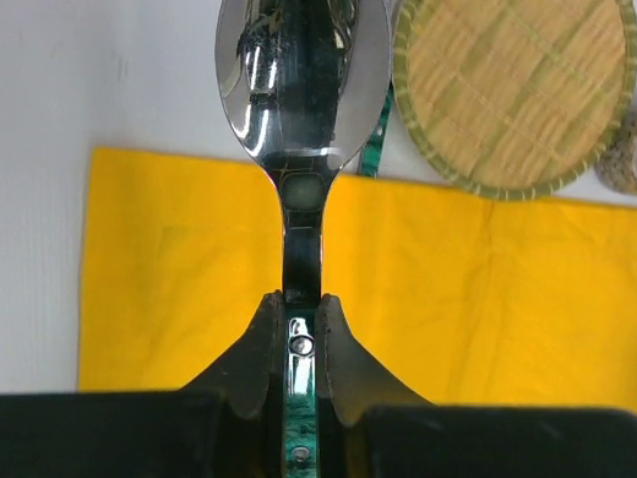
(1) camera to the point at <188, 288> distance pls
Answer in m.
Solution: 0.307 meters
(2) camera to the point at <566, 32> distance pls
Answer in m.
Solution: 0.333 meters
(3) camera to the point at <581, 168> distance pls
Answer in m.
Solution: 0.342 meters
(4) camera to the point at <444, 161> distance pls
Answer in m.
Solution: 0.319 meters
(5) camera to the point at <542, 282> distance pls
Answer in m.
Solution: 0.370 meters
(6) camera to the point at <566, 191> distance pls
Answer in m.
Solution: 0.364 meters
